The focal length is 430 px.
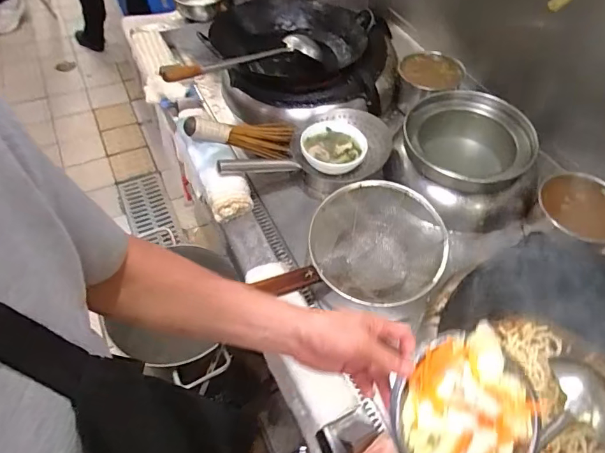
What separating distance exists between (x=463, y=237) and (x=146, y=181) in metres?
1.555

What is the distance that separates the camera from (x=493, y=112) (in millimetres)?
1091

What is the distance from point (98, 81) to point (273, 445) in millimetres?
2187

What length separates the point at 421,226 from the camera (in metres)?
1.009

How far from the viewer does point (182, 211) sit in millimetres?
1991

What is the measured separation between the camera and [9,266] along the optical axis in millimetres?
251

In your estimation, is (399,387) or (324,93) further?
(324,93)

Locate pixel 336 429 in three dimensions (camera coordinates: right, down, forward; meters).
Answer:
(0.057, 0.331, 0.700)

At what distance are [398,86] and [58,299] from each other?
114.5 centimetres

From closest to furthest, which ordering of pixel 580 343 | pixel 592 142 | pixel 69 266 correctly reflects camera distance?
pixel 69 266 < pixel 580 343 < pixel 592 142

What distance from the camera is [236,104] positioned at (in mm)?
1259

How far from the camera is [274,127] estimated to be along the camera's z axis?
113.3cm

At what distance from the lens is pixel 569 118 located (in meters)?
1.335

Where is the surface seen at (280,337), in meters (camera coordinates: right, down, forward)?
(-0.024, 0.125, 0.486)

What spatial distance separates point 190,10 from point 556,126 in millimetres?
1272

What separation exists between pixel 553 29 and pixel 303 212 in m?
0.936

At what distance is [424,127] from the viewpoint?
1114 mm

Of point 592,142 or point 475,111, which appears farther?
point 592,142

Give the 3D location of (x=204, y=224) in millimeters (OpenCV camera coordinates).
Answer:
(-424, -8, 1892)

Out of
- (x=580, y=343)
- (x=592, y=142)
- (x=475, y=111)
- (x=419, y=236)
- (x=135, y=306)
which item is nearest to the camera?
(x=135, y=306)

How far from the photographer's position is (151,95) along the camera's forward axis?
115.2cm

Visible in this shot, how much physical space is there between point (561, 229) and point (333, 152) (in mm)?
549

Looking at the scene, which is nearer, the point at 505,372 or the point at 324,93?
the point at 505,372
